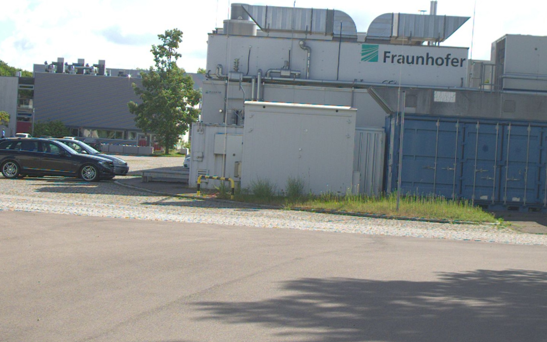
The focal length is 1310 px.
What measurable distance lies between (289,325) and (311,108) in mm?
25846

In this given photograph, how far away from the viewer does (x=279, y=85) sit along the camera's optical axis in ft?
141

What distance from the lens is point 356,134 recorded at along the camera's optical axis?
36.3 meters

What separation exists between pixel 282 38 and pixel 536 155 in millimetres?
10317

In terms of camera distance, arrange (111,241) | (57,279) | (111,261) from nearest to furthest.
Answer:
(57,279) → (111,261) → (111,241)

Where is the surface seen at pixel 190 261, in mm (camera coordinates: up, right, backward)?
(-1030, -956, -15124)

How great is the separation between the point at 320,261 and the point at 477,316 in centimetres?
416

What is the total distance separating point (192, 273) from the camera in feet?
45.2

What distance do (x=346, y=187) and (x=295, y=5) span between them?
9.33 metres

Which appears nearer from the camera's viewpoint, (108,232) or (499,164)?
(108,232)

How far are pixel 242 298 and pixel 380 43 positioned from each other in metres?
31.8

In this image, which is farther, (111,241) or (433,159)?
(433,159)

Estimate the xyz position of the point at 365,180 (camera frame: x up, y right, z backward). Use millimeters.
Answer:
(-257, 2547, -36419)

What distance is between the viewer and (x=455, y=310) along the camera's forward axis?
40.1 feet

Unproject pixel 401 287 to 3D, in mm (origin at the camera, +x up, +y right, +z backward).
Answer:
(-1209, 1336, -13764)

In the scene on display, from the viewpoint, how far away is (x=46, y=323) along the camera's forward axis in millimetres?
9914

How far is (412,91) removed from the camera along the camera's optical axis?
37.0 meters

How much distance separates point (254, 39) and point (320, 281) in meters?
30.1

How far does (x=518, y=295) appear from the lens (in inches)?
547

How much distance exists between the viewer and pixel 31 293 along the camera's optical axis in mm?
11530

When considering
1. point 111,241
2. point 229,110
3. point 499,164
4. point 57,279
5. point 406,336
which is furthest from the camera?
point 229,110

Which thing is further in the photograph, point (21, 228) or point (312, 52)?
point (312, 52)

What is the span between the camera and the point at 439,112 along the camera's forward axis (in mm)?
36895
